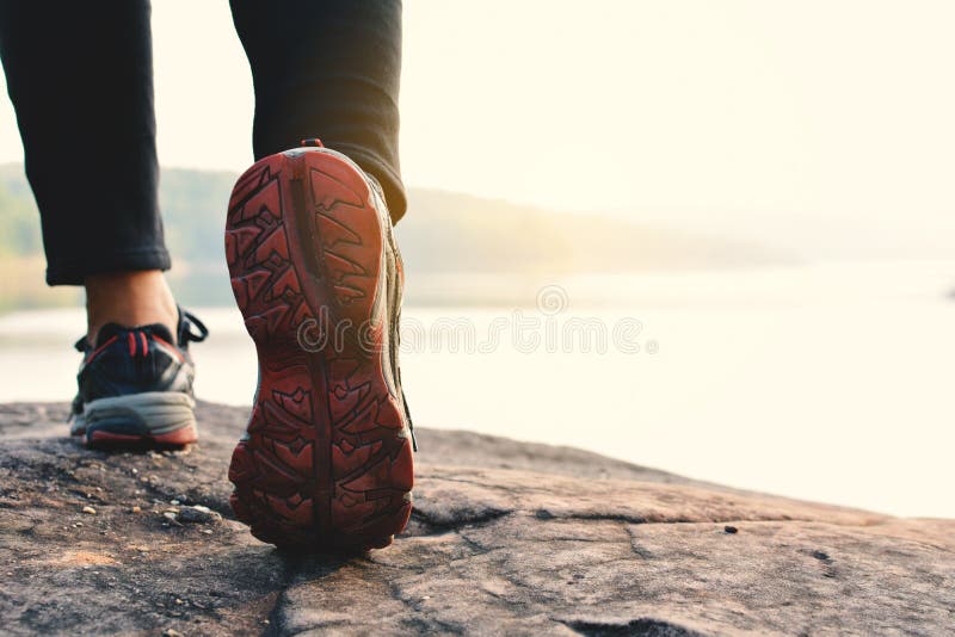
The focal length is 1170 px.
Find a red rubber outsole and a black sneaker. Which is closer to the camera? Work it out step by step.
Red rubber outsole: at (315, 385), depth ≈ 65.1 cm
Black sneaker: at (137, 385), depth ≈ 87.8 cm
Compare the depths: 65.1 < 87.8
Answer: red rubber outsole
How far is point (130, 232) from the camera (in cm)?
86.8
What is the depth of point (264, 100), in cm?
73.8
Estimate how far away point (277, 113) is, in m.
0.73
